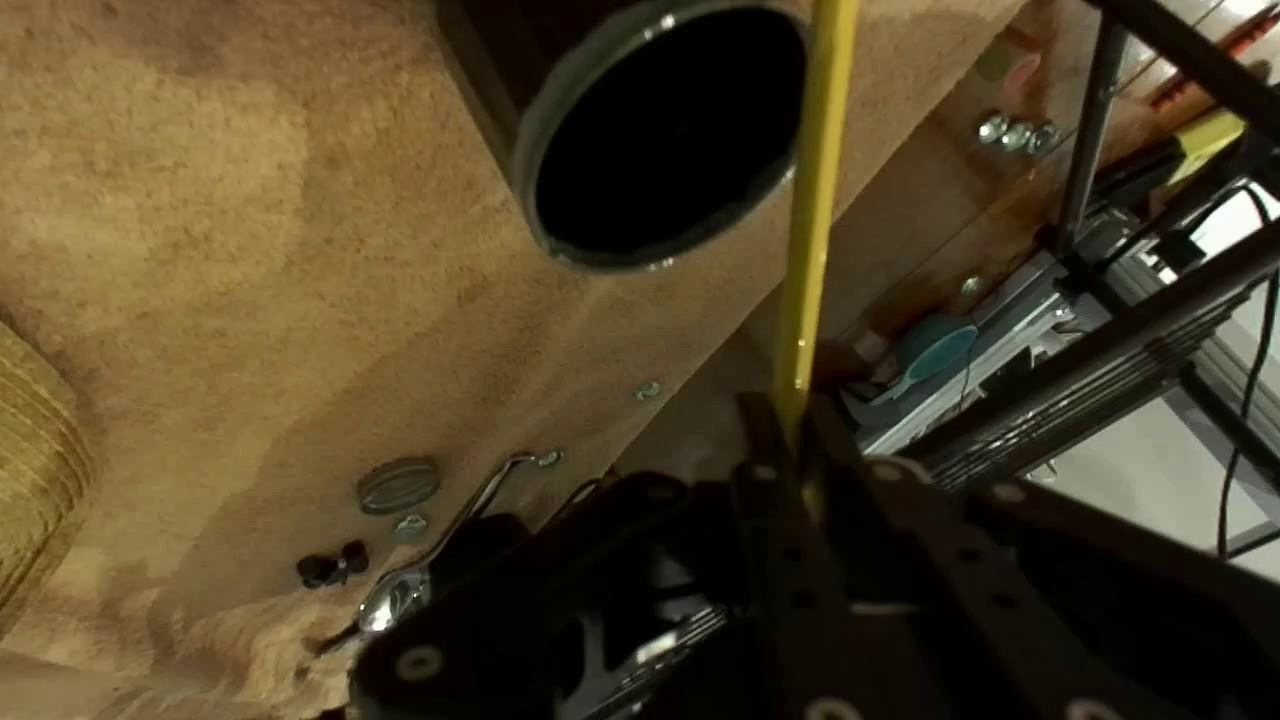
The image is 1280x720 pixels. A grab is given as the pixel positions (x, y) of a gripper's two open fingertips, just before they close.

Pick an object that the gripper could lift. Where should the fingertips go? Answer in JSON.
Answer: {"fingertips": [[962, 91], [1059, 20]]}

